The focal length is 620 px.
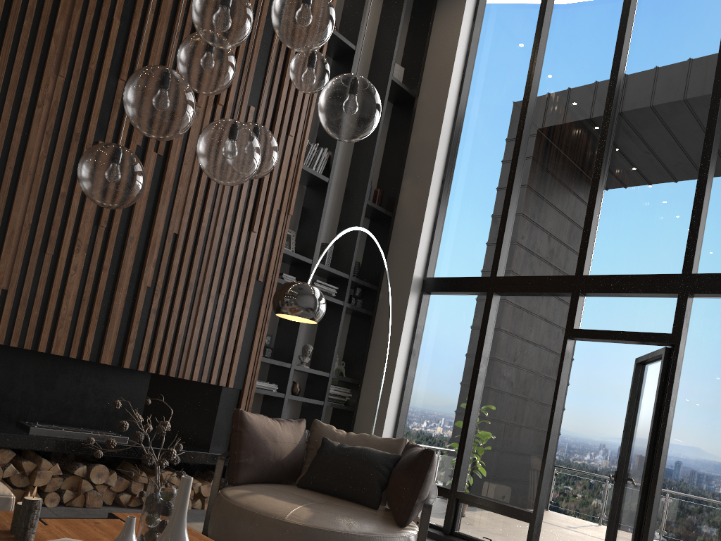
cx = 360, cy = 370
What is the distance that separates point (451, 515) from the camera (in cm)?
571

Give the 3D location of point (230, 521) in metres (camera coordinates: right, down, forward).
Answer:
(-0.75, 0.87, 3.56)

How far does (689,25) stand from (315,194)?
3.50 metres

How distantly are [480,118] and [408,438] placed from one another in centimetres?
342

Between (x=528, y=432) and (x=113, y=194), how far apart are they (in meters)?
4.16

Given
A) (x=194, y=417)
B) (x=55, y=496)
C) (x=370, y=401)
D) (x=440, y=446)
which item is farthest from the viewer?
(x=370, y=401)

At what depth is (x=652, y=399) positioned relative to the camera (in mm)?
4987

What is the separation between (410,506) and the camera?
3.75 m

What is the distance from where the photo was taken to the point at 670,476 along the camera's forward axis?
4.58 m

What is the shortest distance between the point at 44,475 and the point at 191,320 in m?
1.56

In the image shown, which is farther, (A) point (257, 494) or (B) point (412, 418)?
(B) point (412, 418)

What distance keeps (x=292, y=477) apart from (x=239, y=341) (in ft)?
4.51

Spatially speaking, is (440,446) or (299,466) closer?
(299,466)

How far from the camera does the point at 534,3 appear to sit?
623 centimetres

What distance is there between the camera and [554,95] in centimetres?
588

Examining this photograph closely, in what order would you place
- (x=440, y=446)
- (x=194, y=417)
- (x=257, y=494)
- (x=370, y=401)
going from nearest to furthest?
(x=257, y=494) < (x=194, y=417) < (x=440, y=446) < (x=370, y=401)

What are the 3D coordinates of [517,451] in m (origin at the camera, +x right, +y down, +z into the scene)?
(1.39, 0.72, 5.48)

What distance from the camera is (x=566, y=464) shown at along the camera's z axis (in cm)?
2266

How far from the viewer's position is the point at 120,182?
223 centimetres

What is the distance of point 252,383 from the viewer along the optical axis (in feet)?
17.7

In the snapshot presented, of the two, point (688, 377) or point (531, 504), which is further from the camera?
point (531, 504)

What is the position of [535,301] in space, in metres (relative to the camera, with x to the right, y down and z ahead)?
(1.60, -0.64, 5.62)

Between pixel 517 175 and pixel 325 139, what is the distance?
1.92m
